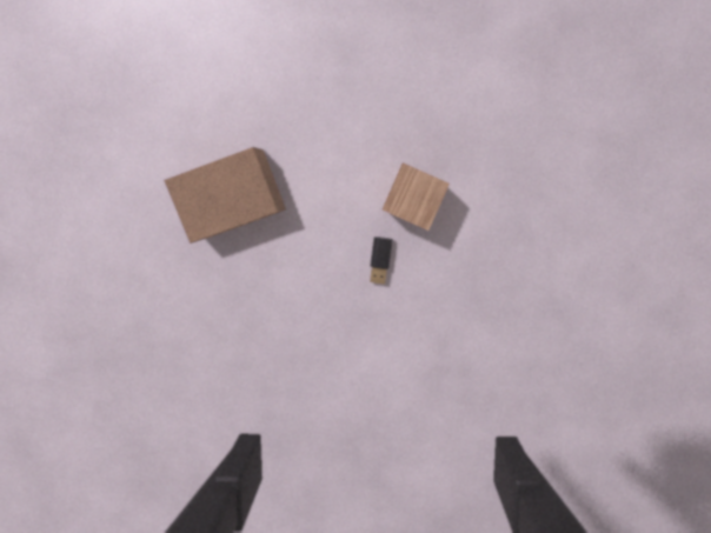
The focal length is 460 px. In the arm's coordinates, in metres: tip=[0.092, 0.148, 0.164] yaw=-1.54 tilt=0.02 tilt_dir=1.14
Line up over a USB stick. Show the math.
USB stick: pixel (380, 259)
Spot straight below the gripper: (385, 261)
Gap right in the picture ≈ -0.004 m
Gap up in the picture ≈ 0.001 m
Picture right, in the arm's axes = (cos(yaw), sin(yaw)) = (cos(-1.54), sin(-1.54)) = (0.031, -1.000)
Picture up, in the arm's axes = (-sin(yaw), cos(yaw)) = (1.000, 0.031)
Move = gap right × picture right + gap up × picture up = -0.004 × (0.031, -1.000) + 0.001 × (1.000, 0.031) = (0.001, 0.004) m
Target = tip + move = (0.092, 0.148) + (0.001, 0.004) = (0.093, 0.152) m
Distance to move = √(0.001² + 0.004²) = 0.004 m
Lined up before the move (within 0.02 m)? 0.004 < 0.02, so yes
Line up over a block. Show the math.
Block: pixel (416, 195)
Spot straight below the gripper: (385, 261)
Gap right in the picture ≈ 0.021 m
Gap up in the picture ≈ 0.050 m
Picture right, in the arm's axes = (cos(yaw), sin(yaw)) = (cos(-1.54), sin(-1.54)) = (0.031, -1.000)
Picture up, in the arm's axes = (-sin(yaw), cos(yaw)) = (1.000, 0.031)
Move = gap right × picture right + gap up × picture up = 0.021 × (0.031, -1.000) + 0.050 × (1.000, 0.031) = (0.051, -0.019) m
Target = tip + move = (0.092, 0.148) + (0.051, -0.019) = (0.143, 0.129) m
Distance to move = √(0.051² + (-0.019)²) = 0.054 m
Lined up before the move (within 0.02 m)? 0.054 ≥ 0.02, so no
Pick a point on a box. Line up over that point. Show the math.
Box: pixel (225, 194)
Spot straight below the gripper: (385, 261)
Gap right in the picture ≈ -0.114 m
Gap up in the picture ≈ 0.050 m
Picture right, in the arm's axes = (cos(yaw), sin(yaw)) = (cos(-1.54), sin(-1.54)) = (0.031, -1.000)
Picture up, in the arm's axes = (-sin(yaw), cos(yaw)) = (1.000, 0.031)
Move = gap right × picture right + gap up × picture up = -0.114 × (0.031, -1.000) + 0.050 × (1.000, 0.031) = (0.046, 0.116) m
Target = tip + move = (0.092, 0.148) + (0.046, 0.116) = (0.138, 0.264) m
Distance to move = √(0.046² + 0.116²) = 0.125 m
Lined up before the move (within 0.02 m)? 0.125 ≥ 0.02, so no
